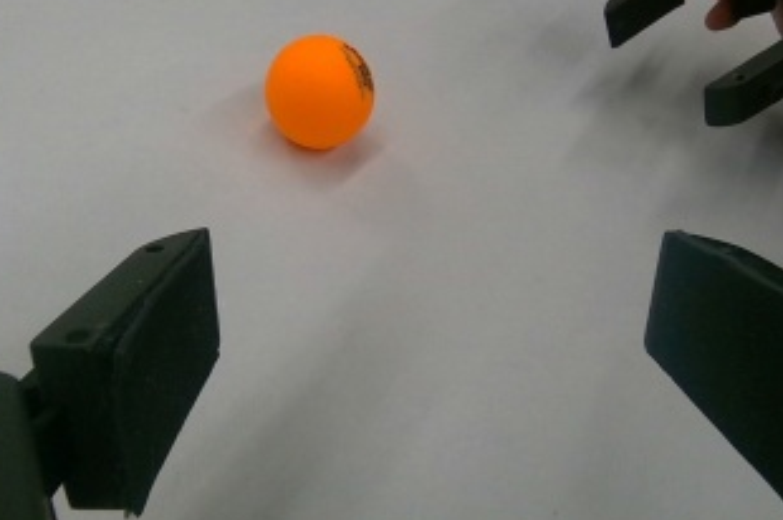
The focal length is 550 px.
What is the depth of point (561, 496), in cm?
15.6
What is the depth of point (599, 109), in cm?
27.7
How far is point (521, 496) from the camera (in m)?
0.154
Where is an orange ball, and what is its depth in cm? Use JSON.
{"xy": [319, 82], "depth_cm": 18.7}
